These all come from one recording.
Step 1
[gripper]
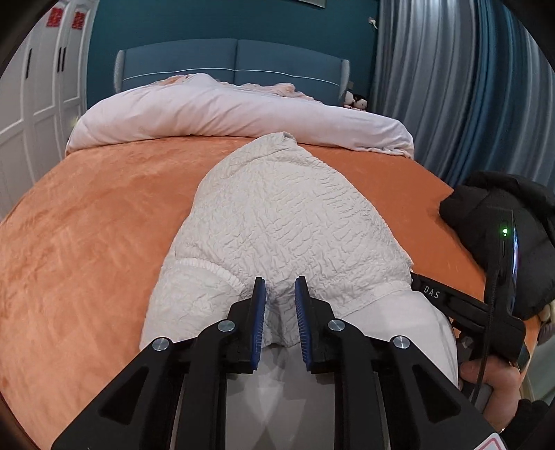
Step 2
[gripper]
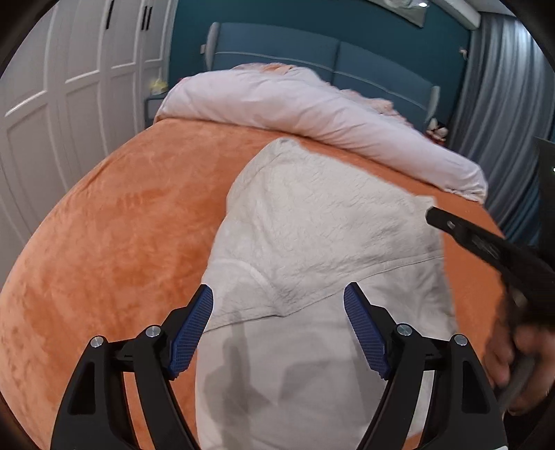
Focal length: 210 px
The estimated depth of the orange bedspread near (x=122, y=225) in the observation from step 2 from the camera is 294 mm.
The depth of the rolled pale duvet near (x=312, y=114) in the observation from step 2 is 661 mm.
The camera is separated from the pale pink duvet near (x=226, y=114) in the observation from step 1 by 647 mm.
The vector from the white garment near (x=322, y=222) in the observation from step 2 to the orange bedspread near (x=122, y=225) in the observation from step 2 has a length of 323 mm.
